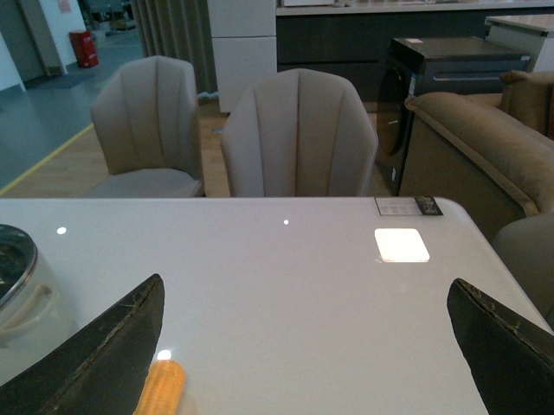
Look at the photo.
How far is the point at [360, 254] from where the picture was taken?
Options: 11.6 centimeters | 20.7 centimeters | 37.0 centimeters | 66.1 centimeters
66.1 centimeters
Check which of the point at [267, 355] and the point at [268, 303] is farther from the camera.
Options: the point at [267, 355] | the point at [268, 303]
the point at [268, 303]
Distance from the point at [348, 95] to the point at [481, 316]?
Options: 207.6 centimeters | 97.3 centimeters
97.3 centimeters
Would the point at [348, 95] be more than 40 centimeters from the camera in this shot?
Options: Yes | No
Yes
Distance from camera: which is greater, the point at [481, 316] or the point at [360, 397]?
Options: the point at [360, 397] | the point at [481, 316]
the point at [360, 397]
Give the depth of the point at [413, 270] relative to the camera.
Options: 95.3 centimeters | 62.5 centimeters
62.5 centimeters
